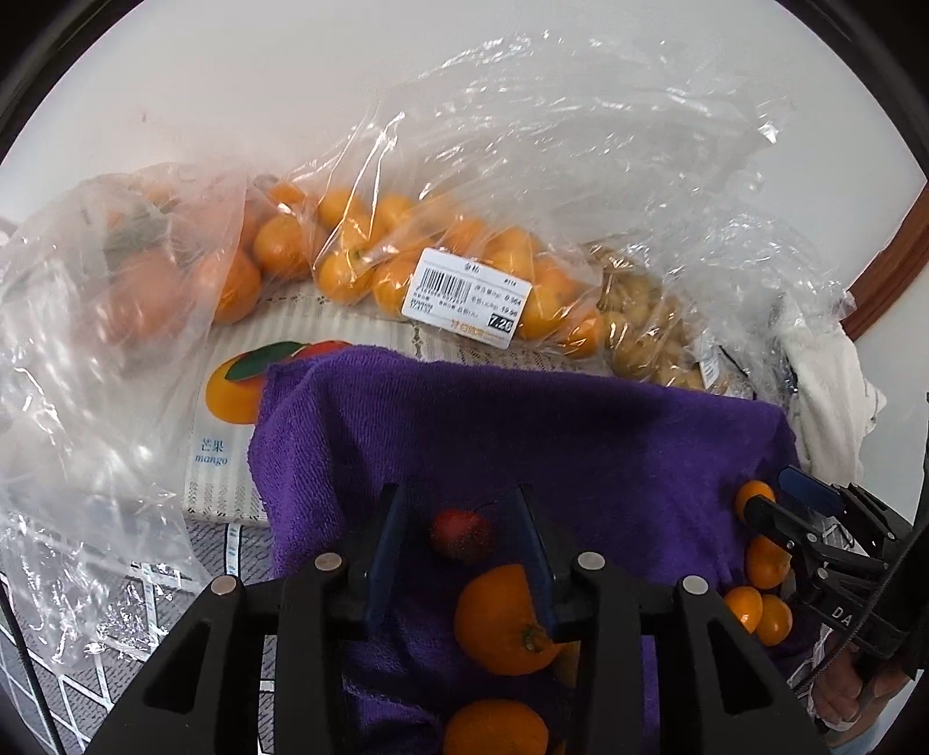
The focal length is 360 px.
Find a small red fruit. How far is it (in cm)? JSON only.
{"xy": [462, 535], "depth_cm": 12.0}
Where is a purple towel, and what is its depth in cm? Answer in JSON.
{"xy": [552, 430], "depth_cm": 15.3}
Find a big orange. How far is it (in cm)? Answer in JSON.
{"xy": [500, 619], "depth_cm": 9.5}
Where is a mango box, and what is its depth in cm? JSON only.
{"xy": [233, 419], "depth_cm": 13.6}
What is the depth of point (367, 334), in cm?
17.8
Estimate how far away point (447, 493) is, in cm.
14.0
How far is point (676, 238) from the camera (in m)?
0.196
